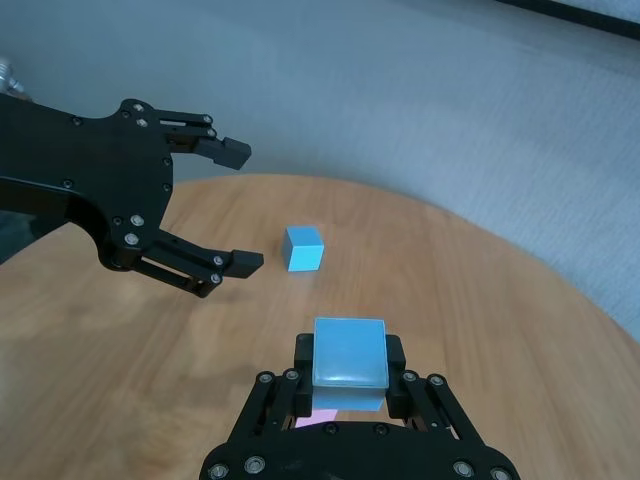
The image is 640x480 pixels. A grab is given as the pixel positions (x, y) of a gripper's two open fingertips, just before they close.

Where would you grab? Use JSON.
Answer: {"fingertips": [[273, 256], [325, 254]]}

